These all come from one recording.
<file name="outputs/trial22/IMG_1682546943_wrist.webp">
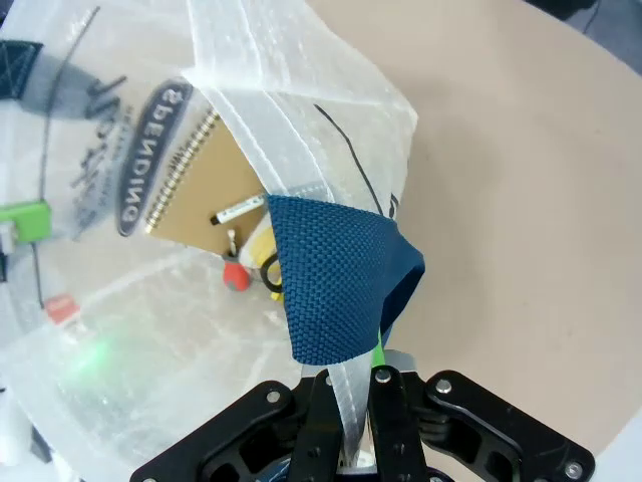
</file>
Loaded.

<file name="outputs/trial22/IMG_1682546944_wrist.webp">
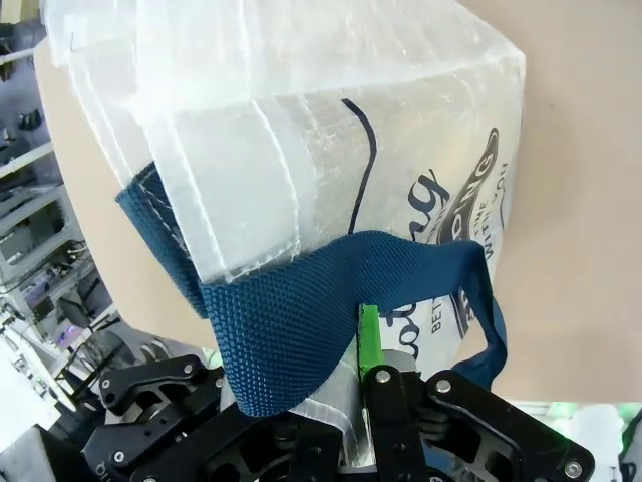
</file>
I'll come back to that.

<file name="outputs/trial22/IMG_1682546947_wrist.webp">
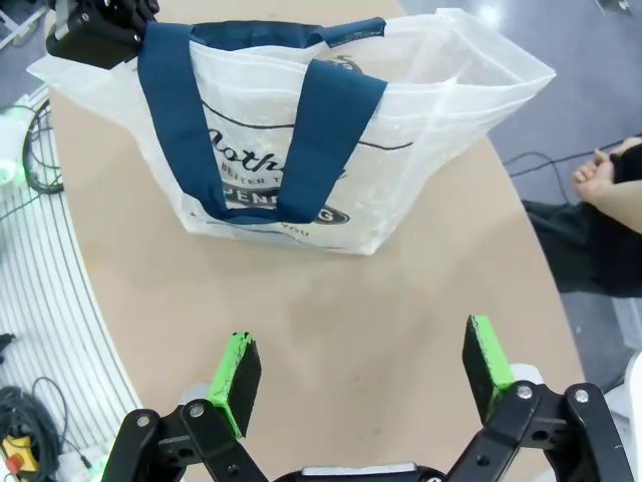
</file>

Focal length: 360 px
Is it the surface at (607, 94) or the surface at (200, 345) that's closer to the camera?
the surface at (200, 345)
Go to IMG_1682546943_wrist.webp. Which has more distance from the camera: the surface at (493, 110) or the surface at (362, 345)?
the surface at (493, 110)
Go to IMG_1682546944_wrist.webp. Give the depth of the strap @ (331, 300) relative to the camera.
9.9 cm
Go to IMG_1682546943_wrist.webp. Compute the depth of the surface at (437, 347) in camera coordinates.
39.9 cm
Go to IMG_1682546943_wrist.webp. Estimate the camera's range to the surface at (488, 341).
38.5 cm
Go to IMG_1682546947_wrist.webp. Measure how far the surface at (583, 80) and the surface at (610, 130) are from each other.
27.6 cm
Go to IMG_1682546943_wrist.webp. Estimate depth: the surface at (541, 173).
33.0 cm
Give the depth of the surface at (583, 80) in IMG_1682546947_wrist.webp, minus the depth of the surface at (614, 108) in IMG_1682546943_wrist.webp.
103.2 cm
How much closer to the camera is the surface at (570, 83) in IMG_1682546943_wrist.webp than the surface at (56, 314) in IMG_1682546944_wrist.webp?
165.3 cm
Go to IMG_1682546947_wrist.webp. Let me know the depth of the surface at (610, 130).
130.4 cm
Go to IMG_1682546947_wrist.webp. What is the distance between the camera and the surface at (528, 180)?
127.3 cm
